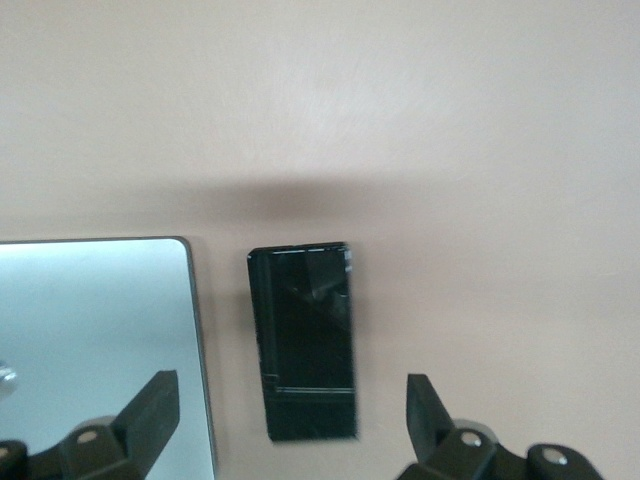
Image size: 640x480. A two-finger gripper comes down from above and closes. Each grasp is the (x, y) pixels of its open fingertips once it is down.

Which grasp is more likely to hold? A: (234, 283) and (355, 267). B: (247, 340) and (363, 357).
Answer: B

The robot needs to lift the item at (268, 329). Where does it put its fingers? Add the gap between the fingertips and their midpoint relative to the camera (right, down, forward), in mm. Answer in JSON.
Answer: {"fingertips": [[247, 348], [365, 340]], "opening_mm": 90, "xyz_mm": [-13, 78, 294]}

